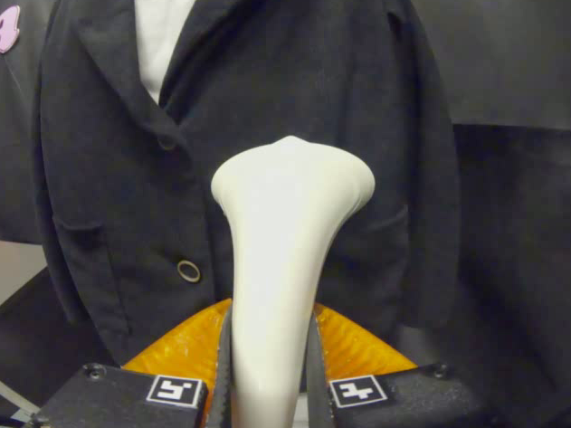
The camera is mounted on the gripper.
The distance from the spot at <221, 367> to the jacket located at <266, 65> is 0.218 meters.
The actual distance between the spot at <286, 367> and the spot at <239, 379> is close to 0.020 meters.
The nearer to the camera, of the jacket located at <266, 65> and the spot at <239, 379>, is the spot at <239, 379>.
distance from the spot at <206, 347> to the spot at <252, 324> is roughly 0.022 meters
